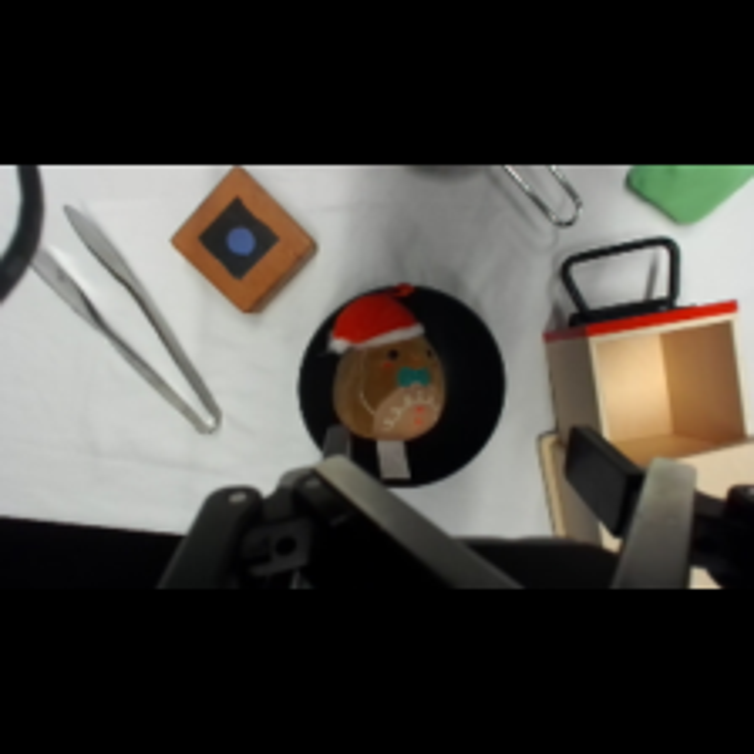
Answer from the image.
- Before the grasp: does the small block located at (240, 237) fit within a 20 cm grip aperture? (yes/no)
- yes
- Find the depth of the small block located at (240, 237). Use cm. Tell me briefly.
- Estimated at 34.7 cm.
